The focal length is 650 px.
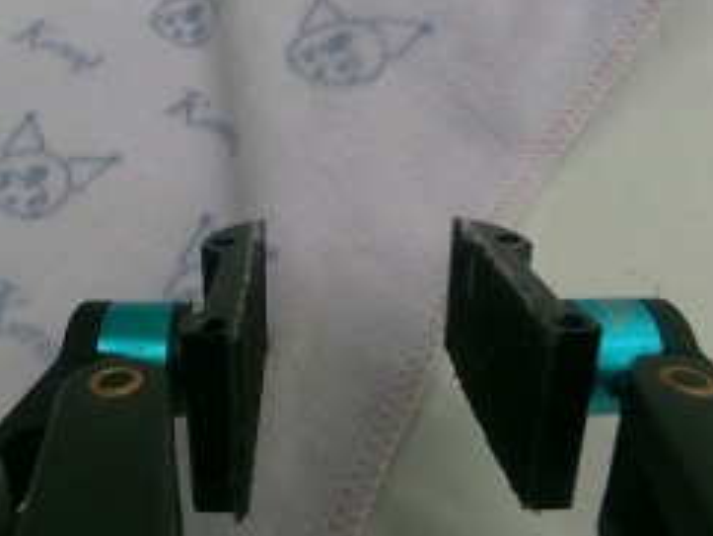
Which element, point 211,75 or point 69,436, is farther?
point 211,75

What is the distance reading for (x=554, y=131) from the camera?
148mm

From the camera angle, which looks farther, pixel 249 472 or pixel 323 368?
pixel 323 368

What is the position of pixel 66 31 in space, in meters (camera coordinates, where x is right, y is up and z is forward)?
(-0.075, 0.062, 0.159)

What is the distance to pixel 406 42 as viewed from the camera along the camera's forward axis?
0.154m

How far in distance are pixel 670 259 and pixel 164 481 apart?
0.371ft

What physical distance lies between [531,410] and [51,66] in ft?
0.460

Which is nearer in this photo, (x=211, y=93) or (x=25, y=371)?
(x=25, y=371)

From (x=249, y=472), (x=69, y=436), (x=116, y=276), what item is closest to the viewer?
(x=69, y=436)

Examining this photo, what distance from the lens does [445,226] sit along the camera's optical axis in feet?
0.378

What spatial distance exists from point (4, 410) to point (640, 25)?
0.166 m

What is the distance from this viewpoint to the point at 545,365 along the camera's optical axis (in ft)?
0.238

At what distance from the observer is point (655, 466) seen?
64 mm

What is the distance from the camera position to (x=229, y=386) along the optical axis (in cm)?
7.0

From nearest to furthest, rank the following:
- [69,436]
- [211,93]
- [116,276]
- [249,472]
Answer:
[69,436]
[249,472]
[116,276]
[211,93]

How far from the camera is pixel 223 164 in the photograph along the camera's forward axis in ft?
0.427

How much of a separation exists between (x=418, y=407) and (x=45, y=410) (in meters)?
0.064

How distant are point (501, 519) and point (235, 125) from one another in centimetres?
9.1

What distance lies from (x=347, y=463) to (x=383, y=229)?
0.041 m

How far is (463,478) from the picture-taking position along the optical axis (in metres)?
0.109

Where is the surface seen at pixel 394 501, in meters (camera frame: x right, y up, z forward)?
(0.006, -0.038, 0.106)

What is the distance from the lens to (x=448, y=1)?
16.1cm

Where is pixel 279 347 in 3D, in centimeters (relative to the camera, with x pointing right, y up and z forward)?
(-1.3, -1.4, 10.9)
